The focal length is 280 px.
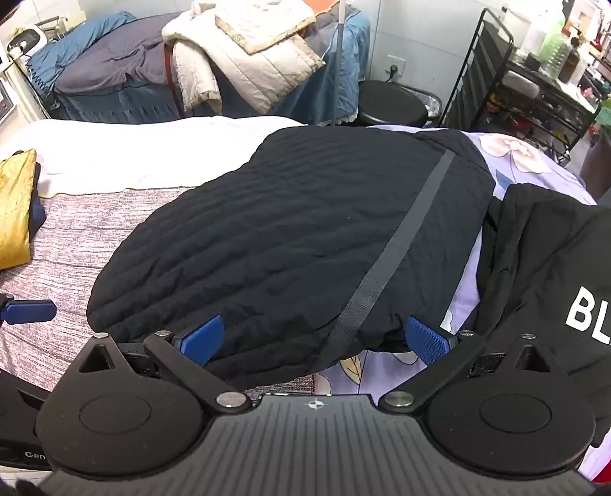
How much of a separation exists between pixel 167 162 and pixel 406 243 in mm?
459

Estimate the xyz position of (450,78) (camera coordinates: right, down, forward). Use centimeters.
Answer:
(60.6, -75.7, 102.0)

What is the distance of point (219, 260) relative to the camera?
0.703 ft

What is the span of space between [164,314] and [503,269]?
36.6cm

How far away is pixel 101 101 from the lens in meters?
0.832

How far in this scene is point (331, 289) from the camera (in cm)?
18.4

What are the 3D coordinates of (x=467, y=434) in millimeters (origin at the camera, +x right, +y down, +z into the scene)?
(29, 37, 40)

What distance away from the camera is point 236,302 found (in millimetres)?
202

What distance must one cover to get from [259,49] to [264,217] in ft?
1.866

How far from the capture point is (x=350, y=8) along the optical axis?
0.772m

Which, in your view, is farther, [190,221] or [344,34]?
[344,34]

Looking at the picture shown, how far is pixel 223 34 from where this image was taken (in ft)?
1.856

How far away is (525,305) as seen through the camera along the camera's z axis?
25.6 cm

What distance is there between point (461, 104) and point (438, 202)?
90.3cm

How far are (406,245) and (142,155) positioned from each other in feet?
1.737

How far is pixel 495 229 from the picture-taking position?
1.114 ft

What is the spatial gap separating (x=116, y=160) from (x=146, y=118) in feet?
1.912

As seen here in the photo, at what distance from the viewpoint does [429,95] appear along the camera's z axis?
3.722 ft

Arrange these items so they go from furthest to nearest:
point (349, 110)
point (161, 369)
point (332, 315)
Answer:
point (349, 110) → point (332, 315) → point (161, 369)

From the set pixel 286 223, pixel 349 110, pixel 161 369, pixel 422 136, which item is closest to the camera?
pixel 161 369

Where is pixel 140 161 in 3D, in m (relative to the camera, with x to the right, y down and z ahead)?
(-0.347, -0.163, 0.462)

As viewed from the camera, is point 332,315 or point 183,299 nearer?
point 332,315
